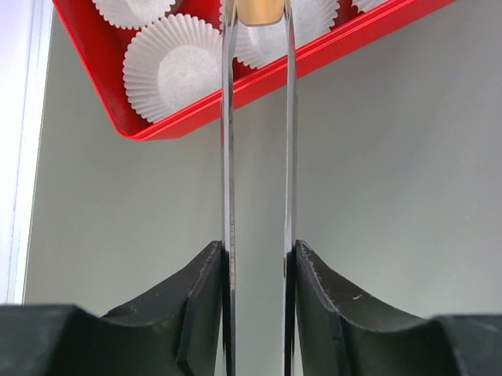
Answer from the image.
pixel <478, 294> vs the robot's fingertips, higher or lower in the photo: lower
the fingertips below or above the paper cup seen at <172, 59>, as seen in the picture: below
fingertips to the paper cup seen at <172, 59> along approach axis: 16.2 cm
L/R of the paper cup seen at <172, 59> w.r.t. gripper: left
